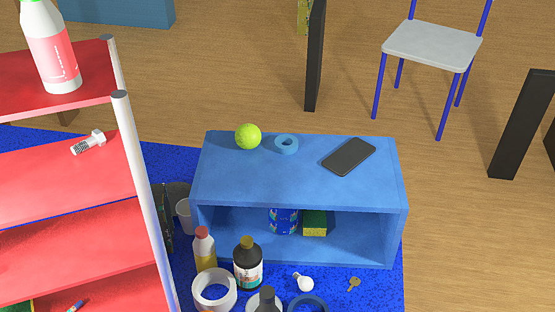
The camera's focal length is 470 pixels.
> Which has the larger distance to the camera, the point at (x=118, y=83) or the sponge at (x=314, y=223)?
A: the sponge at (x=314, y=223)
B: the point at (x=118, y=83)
A
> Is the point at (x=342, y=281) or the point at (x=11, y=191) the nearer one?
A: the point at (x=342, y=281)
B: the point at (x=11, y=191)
B
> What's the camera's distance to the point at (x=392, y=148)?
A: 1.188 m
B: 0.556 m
A
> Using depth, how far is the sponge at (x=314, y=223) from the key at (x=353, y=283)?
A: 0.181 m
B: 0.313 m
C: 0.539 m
A
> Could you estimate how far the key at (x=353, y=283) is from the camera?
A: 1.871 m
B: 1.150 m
B
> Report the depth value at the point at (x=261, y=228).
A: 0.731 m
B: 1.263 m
B
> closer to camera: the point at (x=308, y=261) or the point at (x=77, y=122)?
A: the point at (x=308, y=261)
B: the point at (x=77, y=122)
A
